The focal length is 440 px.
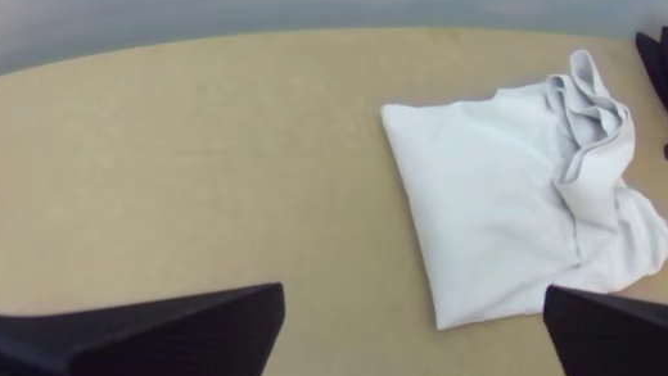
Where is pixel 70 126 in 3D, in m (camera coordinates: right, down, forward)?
(-0.259, -0.057, 0.372)

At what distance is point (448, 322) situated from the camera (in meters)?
0.331

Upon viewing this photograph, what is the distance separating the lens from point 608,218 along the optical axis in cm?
36.3

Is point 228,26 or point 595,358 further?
point 228,26

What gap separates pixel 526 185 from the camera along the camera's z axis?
36.9 centimetres

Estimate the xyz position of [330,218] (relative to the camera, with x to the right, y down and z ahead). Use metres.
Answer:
(-0.003, 0.026, 0.376)

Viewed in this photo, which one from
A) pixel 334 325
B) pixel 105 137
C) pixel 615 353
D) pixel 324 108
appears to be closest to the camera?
pixel 615 353

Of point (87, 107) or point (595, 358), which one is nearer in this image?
point (595, 358)

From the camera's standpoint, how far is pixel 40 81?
1.275 feet

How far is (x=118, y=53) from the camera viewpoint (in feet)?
1.376

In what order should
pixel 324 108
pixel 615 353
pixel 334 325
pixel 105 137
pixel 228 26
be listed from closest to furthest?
pixel 615 353, pixel 334 325, pixel 105 137, pixel 324 108, pixel 228 26

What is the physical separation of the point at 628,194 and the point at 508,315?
17.7cm

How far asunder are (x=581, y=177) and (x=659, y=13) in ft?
2.270

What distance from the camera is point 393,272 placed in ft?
1.188

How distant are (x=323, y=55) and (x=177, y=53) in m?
0.155

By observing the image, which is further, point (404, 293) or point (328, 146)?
point (328, 146)

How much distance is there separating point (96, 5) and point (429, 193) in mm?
479

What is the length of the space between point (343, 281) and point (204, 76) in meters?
0.241

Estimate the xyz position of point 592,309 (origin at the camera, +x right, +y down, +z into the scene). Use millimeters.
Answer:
(51, 25, 75)

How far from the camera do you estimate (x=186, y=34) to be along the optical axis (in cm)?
57.6

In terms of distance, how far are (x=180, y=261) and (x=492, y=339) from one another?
267 millimetres

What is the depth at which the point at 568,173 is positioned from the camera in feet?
1.220

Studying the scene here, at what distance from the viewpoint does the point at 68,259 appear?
1.048 feet
